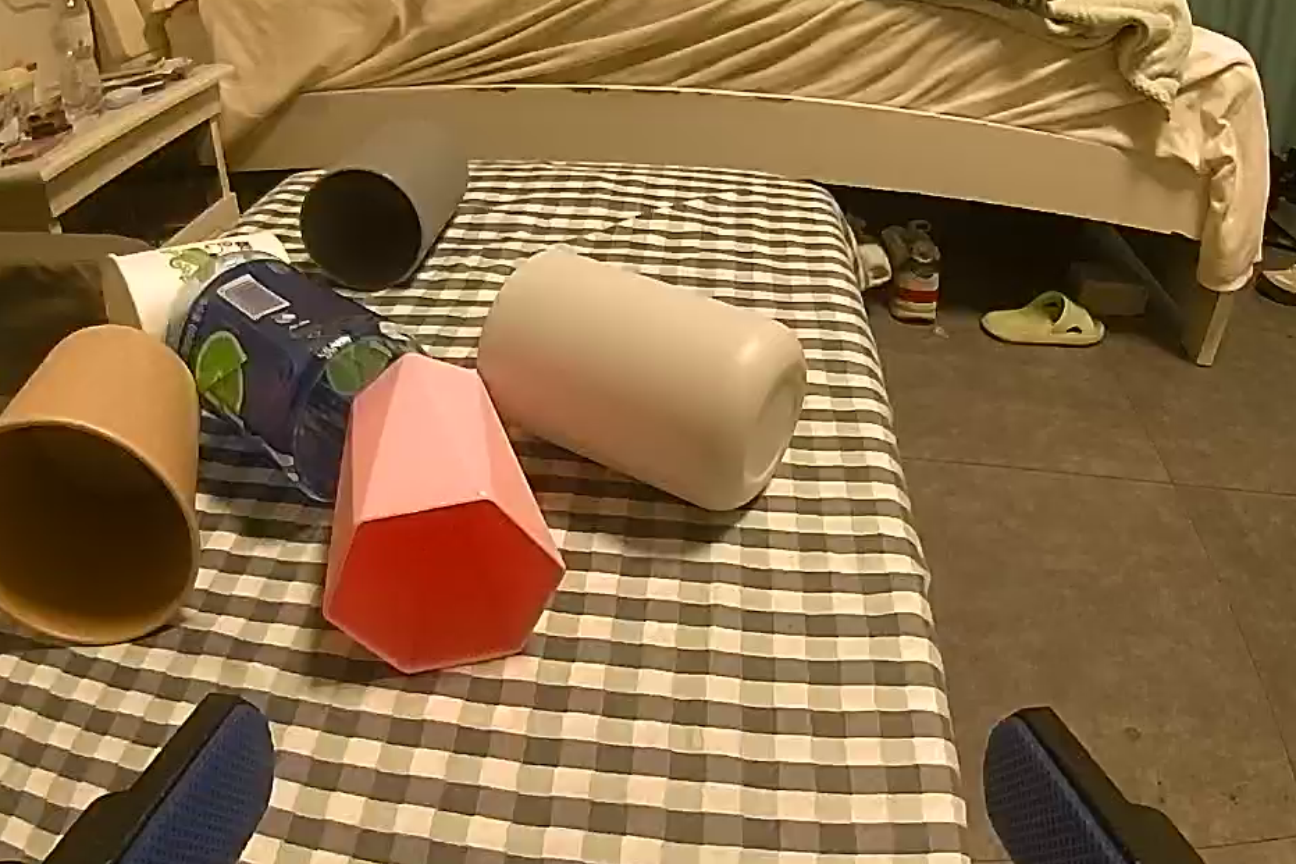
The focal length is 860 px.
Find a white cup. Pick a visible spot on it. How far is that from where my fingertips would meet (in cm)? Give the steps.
Where the fingertips would meet: pixel (638, 693), depth ≈ 12.9 cm
White cup: pixel (648, 380), depth ≈ 28.1 cm
Forward = object depth − fingertip depth = 28.1 − 12.9 = 15.2 cm
Right of the fingertips ≈ 0.5 cm
Down from the fingertips ≈ -6.1 cm
Distance = √(forward² + right² + down²) = √(15.2² + 0.5² + (-6.1)²) = 16.4 cm
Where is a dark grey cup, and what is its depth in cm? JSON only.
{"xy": [370, 206], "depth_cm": 43.3}
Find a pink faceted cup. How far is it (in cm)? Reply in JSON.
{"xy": [433, 519], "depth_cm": 21.9}
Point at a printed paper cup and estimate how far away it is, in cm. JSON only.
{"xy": [175, 283], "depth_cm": 32.5}
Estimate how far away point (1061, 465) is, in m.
1.14
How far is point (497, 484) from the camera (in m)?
0.23
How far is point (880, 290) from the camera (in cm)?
147.7
